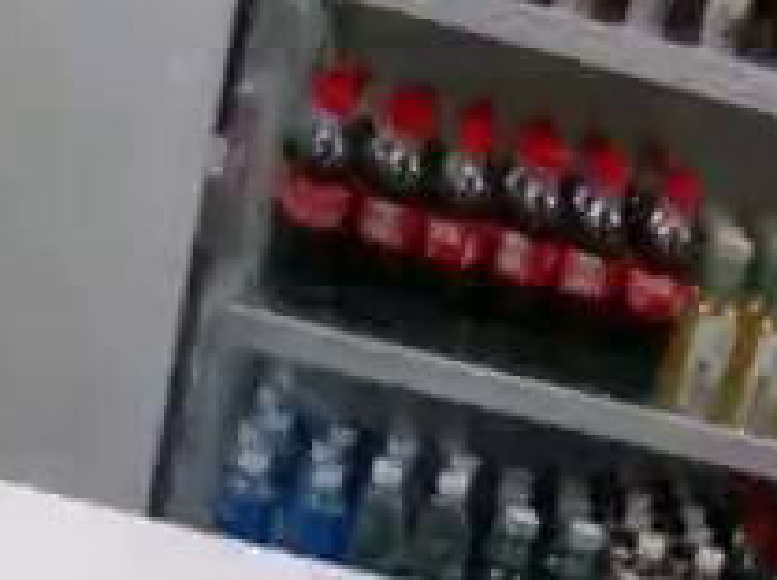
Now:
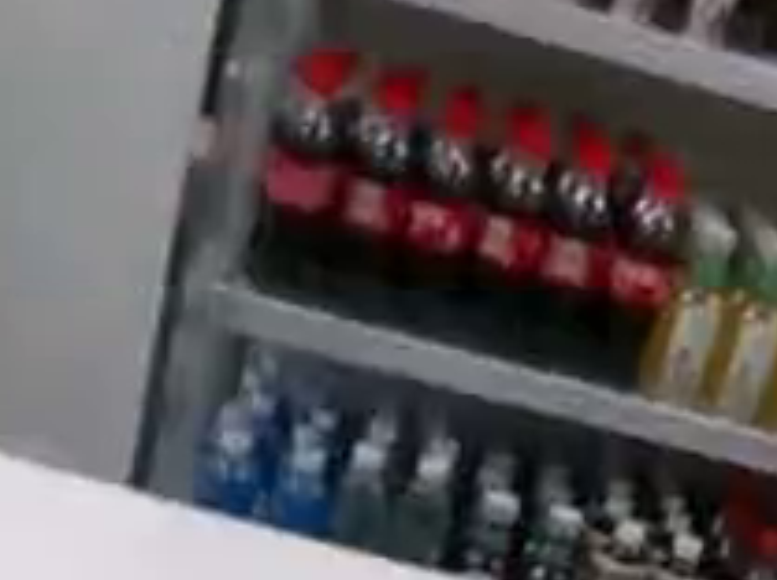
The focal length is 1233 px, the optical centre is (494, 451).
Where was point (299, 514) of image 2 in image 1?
[315, 532]
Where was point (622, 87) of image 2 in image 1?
[636, 99]
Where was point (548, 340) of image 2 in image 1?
[566, 354]
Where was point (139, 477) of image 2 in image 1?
[156, 498]
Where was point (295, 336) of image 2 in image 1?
[313, 354]
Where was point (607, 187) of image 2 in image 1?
[622, 200]
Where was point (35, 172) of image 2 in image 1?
[51, 194]
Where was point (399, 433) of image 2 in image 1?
[419, 449]
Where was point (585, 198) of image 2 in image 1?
[600, 212]
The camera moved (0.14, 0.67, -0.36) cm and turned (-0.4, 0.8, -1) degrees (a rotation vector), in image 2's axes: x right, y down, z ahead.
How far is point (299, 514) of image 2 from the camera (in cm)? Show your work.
Same point in image 1: (315, 532)
Lens distortion: small
Without the rotation = (315, 532) rotated by (0.4, -0.8, 1) degrees = (296, 520)
Shift in y = 520 − 514 = 6 px, too small to triangulate
Estimated depth ≈ 130.6 cm
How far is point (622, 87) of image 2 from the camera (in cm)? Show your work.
Same point in image 1: (636, 99)
Lens distortion: small
Without the rotation = (636, 99) rotated by (0.4, -0.8, 1) degrees = (625, 93)
Shift in y = 93 − 87 = 6 px, too small to triangulate
Estimated depth ≈ 151.7 cm
